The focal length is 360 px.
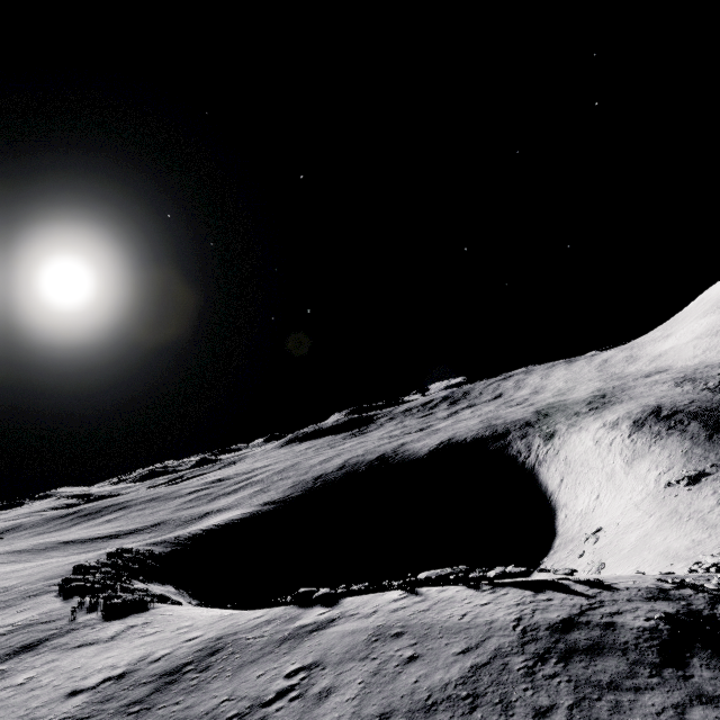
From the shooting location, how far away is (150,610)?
1075 inches

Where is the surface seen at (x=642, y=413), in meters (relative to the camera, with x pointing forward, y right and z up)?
(68.12, 53.54, -10.11)

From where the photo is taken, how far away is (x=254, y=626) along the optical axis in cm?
1775

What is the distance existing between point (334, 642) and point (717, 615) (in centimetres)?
1422

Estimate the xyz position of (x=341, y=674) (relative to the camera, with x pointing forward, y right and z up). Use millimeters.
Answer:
(12336, -636, -10775)

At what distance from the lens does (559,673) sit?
10.5 metres

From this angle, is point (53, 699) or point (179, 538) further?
point (179, 538)

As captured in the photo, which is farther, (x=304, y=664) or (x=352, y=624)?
(x=352, y=624)

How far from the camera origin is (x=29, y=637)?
23344mm

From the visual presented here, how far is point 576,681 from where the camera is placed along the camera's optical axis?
10.2 metres

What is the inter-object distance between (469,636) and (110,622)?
2418cm

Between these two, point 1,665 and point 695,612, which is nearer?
point 695,612

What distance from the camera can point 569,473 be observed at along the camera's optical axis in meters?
69.2

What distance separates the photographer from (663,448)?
56.8 m

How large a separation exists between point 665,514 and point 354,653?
5163 cm

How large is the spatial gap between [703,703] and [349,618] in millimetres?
11860

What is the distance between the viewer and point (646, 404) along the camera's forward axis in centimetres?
7644

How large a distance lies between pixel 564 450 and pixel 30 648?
81.7 metres

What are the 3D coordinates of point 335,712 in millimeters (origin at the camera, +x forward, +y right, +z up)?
(10750, -722, -10532)

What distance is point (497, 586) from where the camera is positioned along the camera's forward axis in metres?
16.7

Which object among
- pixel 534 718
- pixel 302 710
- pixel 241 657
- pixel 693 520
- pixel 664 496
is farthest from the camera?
pixel 664 496

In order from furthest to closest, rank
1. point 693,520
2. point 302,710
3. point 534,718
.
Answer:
point 693,520 → point 302,710 → point 534,718

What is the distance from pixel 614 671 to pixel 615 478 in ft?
199
